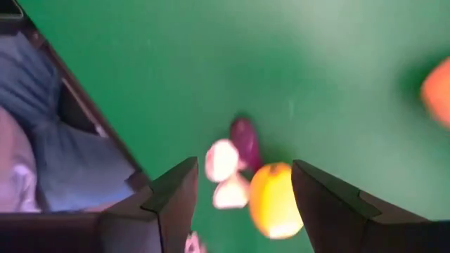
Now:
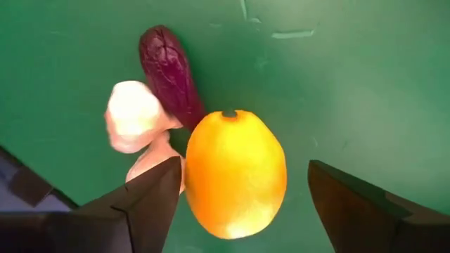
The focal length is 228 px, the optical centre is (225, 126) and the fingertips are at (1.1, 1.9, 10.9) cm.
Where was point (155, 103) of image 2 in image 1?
[236, 155]
